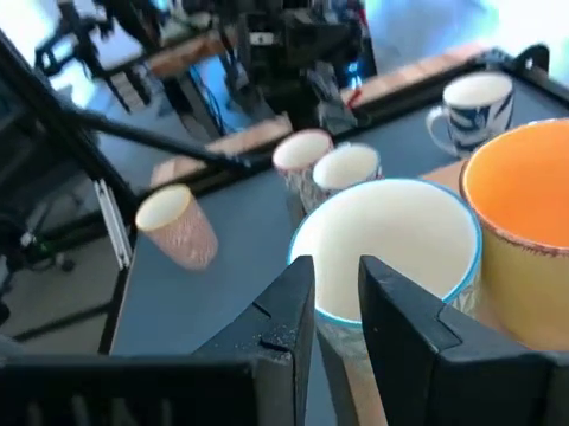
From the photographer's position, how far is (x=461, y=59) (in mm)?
740

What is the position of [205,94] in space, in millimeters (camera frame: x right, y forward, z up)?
(-469, 2346, 715)

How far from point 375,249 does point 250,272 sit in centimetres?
38.5

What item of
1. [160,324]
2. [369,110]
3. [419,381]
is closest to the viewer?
[419,381]

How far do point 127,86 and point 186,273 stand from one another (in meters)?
1.739

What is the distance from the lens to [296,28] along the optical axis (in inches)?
18.31

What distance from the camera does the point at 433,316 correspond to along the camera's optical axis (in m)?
0.067

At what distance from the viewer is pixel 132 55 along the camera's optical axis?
1956 mm

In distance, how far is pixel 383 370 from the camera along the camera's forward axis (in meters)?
0.082

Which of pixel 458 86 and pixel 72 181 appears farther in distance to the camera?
pixel 72 181

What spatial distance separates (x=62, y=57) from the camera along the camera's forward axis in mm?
1884

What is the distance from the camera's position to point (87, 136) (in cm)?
67.5

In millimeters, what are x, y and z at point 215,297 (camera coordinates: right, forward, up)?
(-95, 538, -117)

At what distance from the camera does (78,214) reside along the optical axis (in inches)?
32.80

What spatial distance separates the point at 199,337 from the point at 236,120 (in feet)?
6.937

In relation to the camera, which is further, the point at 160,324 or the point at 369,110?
the point at 369,110

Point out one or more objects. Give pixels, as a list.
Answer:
- white rack mug (385, 253)

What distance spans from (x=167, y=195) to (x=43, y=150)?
0.274m
